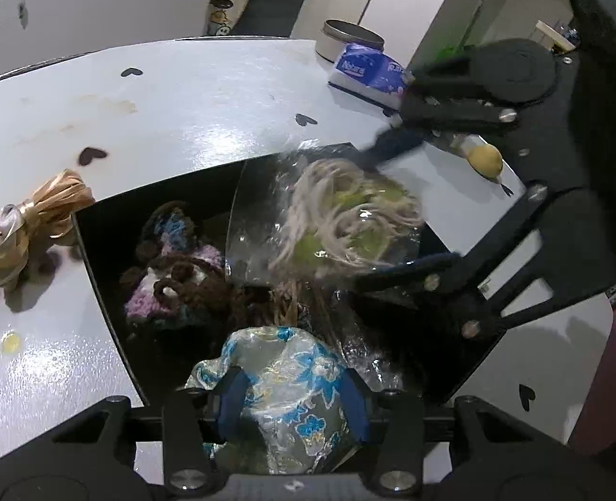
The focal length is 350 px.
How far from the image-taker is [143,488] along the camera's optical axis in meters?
0.049

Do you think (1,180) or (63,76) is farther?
(63,76)

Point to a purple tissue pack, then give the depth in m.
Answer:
(370,71), 0.451 m

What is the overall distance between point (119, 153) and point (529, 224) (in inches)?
11.90

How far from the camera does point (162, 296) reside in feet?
0.517

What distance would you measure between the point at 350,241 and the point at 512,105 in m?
0.107

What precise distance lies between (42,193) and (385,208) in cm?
22.1

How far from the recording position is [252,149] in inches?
12.86

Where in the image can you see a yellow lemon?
(486,159)

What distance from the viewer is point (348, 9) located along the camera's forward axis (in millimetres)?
1732

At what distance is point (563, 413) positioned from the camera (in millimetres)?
262

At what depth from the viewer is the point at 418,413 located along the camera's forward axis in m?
0.083

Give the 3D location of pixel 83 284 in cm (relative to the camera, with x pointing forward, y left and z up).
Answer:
(19.5, 14.5, -1.8)

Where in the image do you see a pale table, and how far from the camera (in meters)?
(199, 105), 0.350 meters

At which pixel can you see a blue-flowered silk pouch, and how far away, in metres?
[289,389], 0.137 metres

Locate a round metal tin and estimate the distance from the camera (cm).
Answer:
[353, 36], 49.3 cm

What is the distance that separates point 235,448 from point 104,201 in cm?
13.2

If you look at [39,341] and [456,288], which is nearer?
[456,288]

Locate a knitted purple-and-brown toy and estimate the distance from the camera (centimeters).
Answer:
(173, 287), 16.0 centimeters

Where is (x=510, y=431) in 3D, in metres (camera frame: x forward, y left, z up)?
(0.072, -0.054, -0.045)

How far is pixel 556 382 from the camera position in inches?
11.11

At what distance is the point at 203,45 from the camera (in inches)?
17.79
